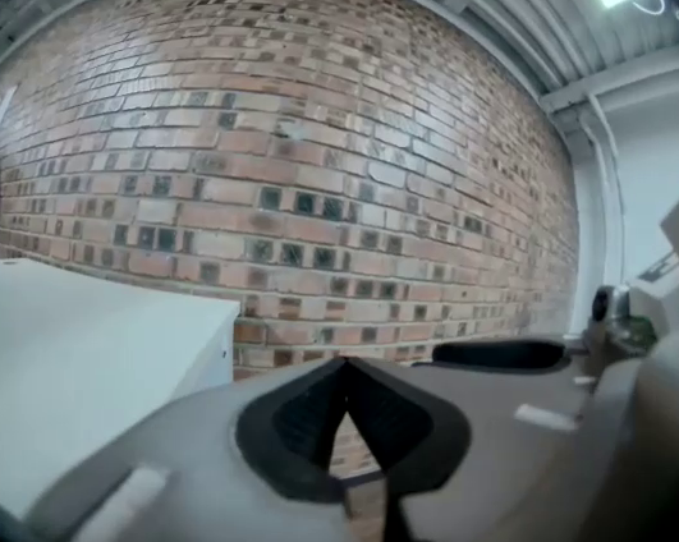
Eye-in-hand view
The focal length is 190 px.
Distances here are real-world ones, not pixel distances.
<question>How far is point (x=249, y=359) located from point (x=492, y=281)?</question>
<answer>Point (x=249, y=359) and point (x=492, y=281) are 809 mm apart.</answer>
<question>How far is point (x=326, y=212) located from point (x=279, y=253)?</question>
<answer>Point (x=326, y=212) and point (x=279, y=253) are 137 mm apart.</answer>
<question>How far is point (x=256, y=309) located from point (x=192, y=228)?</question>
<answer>Point (x=256, y=309) and point (x=192, y=228) are 221 mm apart.</answer>
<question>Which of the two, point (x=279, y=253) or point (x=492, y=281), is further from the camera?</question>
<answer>From the camera's viewpoint, the farther of point (x=279, y=253) and point (x=492, y=281) is point (x=492, y=281).</answer>
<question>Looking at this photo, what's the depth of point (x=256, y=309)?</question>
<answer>Measured from the camera, point (x=256, y=309) is 388 mm away.</answer>
